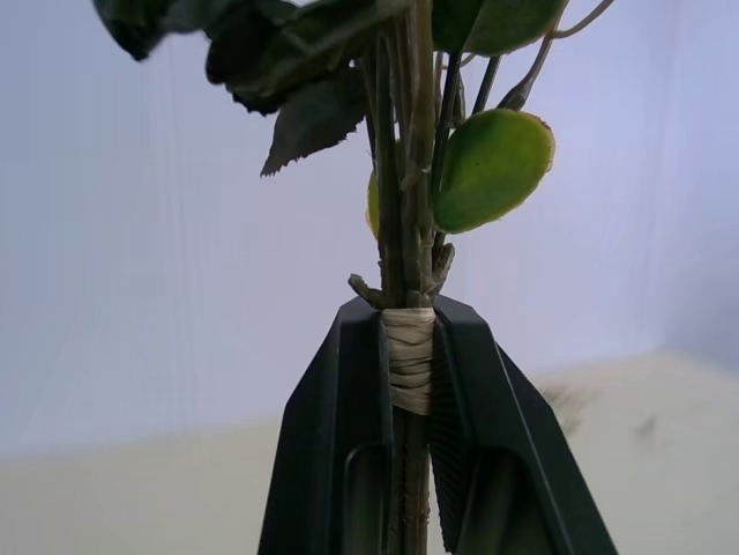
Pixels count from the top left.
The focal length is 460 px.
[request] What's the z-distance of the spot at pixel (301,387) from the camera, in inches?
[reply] 2.7
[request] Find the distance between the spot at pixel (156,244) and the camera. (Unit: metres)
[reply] 0.584
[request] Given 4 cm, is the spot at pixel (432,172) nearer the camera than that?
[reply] no
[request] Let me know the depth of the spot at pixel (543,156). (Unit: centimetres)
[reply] 8.1
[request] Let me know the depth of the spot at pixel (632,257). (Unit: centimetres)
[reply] 81.6
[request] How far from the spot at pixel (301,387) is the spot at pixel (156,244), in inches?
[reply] 22.9
